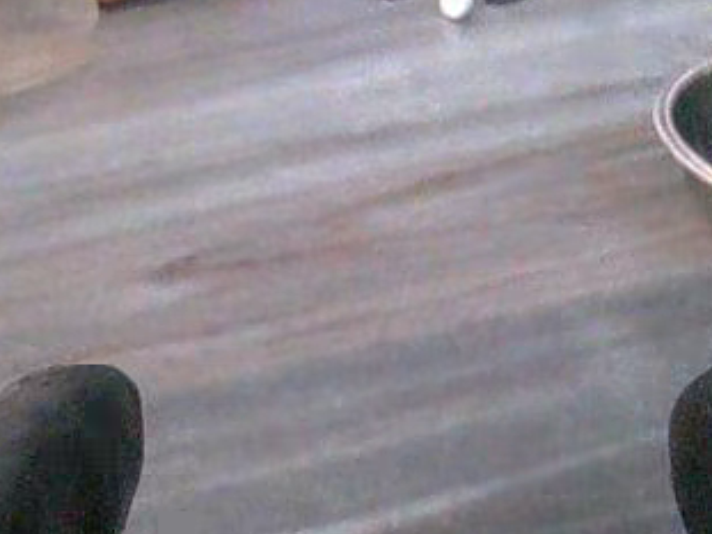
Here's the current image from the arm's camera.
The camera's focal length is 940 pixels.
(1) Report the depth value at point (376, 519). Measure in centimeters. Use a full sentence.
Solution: From the viewpoint of this photo, point (376, 519) is 16.9 cm away.
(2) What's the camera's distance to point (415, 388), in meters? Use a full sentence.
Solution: From the viewpoint of this photo, point (415, 388) is 0.201 m away.
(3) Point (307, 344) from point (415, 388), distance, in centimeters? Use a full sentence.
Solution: Between point (307, 344) and point (415, 388), the distance is 3.1 cm.
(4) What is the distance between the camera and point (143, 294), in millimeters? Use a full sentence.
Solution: Point (143, 294) sits 246 mm from the camera.
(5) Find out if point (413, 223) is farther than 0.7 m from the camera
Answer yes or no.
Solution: no
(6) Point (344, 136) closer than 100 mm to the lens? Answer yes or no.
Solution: no
